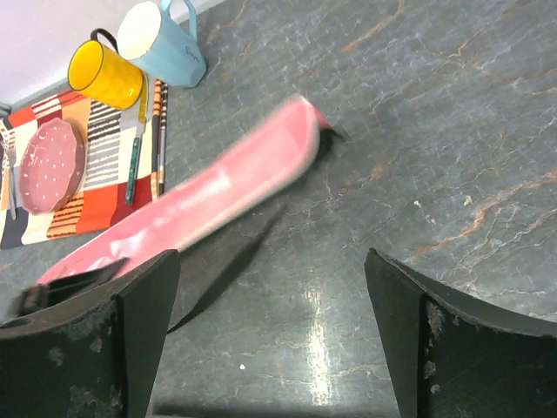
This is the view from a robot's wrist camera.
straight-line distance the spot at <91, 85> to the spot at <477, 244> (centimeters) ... 57.4
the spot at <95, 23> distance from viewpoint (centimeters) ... 62.2
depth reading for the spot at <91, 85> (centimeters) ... 53.0
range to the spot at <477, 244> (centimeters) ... 33.1
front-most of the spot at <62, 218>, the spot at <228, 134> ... spot at <228, 134>
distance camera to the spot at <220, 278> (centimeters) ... 46.2
